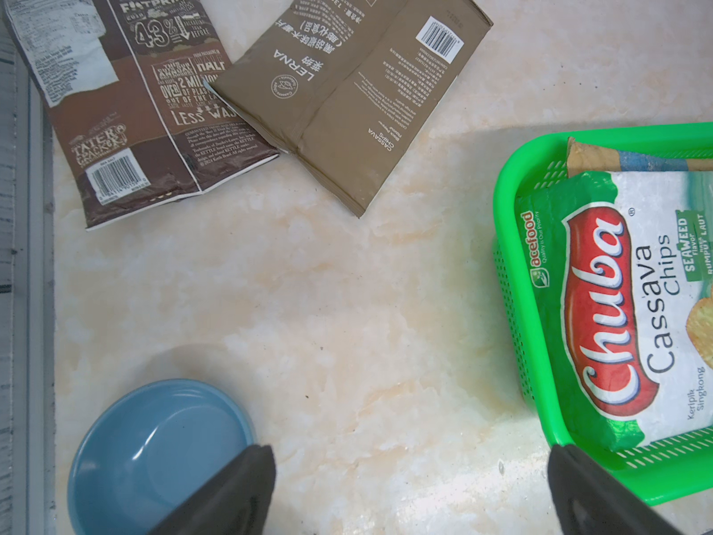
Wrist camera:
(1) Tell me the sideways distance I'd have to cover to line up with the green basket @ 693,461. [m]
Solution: right: 0.215 m
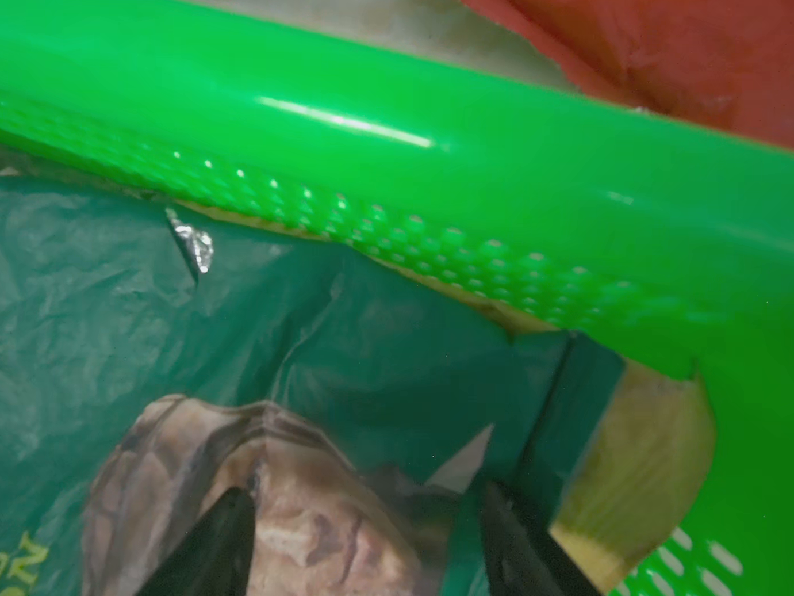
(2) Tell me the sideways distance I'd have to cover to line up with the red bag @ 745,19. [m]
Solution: right: 0.104 m
